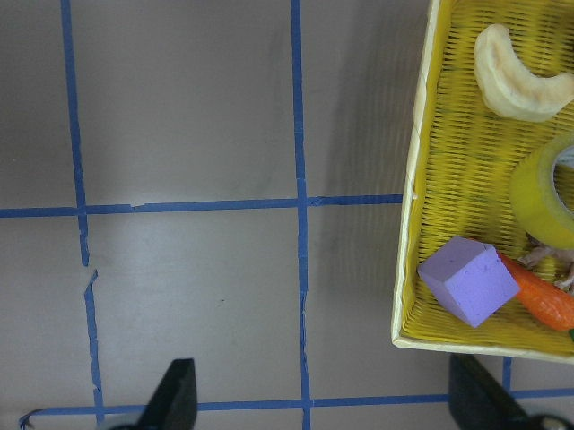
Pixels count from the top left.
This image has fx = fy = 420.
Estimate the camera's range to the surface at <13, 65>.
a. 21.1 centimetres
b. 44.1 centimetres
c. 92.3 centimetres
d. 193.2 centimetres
b
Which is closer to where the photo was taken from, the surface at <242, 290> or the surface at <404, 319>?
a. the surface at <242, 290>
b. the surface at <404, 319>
b
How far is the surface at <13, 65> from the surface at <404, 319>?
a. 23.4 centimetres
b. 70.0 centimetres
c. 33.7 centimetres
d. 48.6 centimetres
d
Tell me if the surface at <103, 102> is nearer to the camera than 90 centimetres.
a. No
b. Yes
b
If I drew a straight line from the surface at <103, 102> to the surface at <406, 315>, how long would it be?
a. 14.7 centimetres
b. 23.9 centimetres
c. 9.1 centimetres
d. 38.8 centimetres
d
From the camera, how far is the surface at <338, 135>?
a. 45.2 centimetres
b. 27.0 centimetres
a
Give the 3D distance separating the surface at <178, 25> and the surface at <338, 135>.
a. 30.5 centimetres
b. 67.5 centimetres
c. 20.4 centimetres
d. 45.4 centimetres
c
